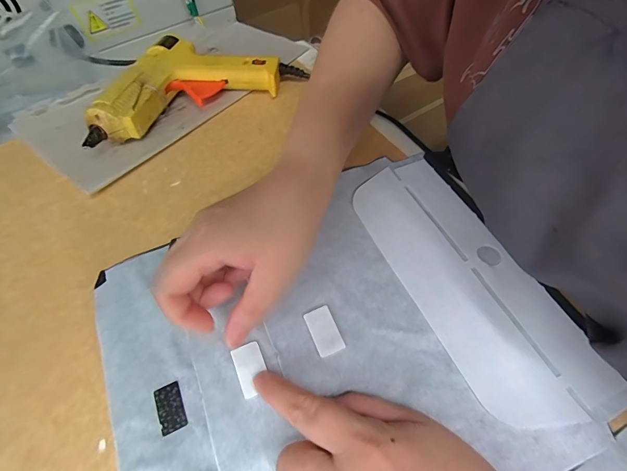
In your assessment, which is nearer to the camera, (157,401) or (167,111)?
(157,401)

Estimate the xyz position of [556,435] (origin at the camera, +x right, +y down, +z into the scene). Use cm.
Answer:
(14.2, 11.7, 20.2)

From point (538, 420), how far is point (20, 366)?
1.121ft

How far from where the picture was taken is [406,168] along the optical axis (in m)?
0.322

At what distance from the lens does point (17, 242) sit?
303 mm

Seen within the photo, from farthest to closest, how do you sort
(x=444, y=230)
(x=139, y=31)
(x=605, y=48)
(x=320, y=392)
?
1. (x=139, y=31)
2. (x=444, y=230)
3. (x=320, y=392)
4. (x=605, y=48)

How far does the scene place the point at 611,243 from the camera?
0.549 ft

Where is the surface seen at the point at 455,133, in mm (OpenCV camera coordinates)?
(103, -74, 253)

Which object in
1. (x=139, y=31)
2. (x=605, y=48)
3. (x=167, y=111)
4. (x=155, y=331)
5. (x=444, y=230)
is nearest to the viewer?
(x=605, y=48)

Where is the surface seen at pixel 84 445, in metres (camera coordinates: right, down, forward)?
(-0.143, 0.131, 0.217)

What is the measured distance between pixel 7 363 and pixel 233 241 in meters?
0.195

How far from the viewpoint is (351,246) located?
276 millimetres

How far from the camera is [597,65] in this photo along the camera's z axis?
0.551 ft

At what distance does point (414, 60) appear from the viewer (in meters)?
0.313

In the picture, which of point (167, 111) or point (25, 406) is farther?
point (167, 111)

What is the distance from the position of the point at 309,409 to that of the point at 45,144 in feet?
1.248

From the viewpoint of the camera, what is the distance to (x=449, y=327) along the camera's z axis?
237 mm

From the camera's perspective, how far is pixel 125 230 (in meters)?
0.304

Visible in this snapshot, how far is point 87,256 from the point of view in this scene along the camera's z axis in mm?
290

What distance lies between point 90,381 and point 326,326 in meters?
0.166

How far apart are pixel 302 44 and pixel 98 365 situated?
41.7cm

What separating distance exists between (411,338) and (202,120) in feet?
0.984
